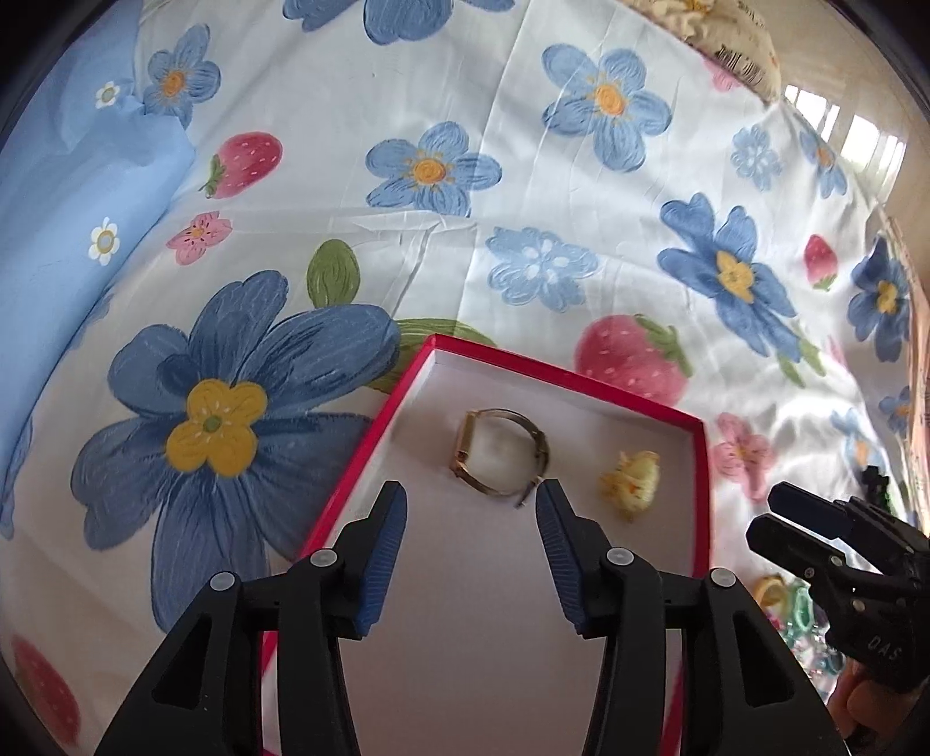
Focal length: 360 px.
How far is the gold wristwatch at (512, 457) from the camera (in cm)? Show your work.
Real size ~ 5.8 cm
Endpoints: (457, 436), (546, 470)
Size in the image = sqrt((546 - 457)**2 + (470 - 436)**2) = 95 px
Depth = focal length * real size / size in the image = 360 * 5.8 / 95 = 22.0 cm
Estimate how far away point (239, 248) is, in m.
0.275
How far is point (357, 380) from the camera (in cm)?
23.0
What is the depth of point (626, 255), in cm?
35.0
